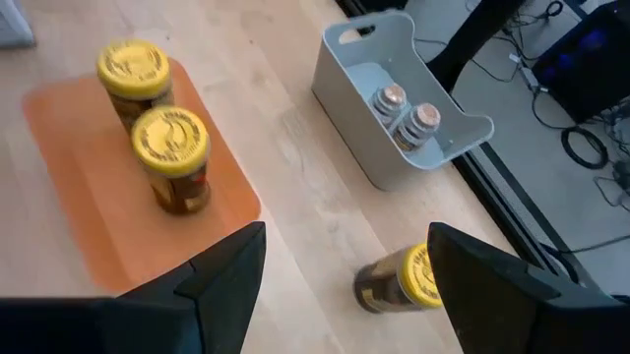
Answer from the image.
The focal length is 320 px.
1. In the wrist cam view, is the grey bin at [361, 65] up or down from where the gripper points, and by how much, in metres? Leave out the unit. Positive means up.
0.047
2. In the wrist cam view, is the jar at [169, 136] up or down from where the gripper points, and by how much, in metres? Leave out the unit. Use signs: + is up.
0.006
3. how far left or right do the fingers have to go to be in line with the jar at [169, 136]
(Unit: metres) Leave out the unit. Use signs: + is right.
-0.112
